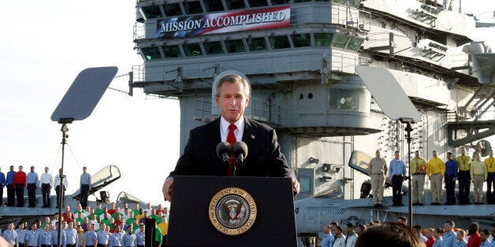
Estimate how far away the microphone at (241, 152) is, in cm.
518.0
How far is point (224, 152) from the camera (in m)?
5.195
